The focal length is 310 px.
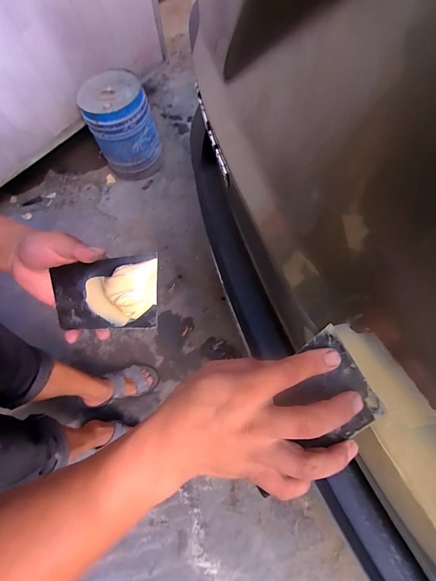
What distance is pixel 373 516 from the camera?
34.4 cm

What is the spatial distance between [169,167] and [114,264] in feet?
4.147

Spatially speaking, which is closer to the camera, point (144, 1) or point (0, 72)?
point (0, 72)

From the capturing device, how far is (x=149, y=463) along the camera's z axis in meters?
0.227

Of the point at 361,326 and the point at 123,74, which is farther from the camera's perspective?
the point at 123,74

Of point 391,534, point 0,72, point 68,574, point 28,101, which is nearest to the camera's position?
point 68,574

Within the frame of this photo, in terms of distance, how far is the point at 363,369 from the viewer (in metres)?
0.233

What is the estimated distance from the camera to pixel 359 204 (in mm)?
457

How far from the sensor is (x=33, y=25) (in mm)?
1021

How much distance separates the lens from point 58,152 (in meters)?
1.433

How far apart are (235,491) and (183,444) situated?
0.895m

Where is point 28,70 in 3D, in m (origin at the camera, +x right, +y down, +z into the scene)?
(-0.669, -0.778, 1.087)

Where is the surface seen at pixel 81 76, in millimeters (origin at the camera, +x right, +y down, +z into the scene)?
(-529, -827, 1190)

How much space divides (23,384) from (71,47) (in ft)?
3.837

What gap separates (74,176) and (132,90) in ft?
1.794

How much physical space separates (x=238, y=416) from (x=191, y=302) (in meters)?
0.973

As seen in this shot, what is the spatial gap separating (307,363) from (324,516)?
0.957 metres

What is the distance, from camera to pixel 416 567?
0.324 meters

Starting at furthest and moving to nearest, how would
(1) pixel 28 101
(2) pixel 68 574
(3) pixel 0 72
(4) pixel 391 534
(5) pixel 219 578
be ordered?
(1) pixel 28 101 > (3) pixel 0 72 > (5) pixel 219 578 > (4) pixel 391 534 > (2) pixel 68 574

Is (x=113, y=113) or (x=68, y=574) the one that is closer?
(x=68, y=574)

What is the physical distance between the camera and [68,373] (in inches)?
33.27

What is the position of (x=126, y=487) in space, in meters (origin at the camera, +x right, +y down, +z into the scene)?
(-0.066, 0.142, 0.222)

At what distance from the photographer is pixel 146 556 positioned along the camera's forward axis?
866 mm
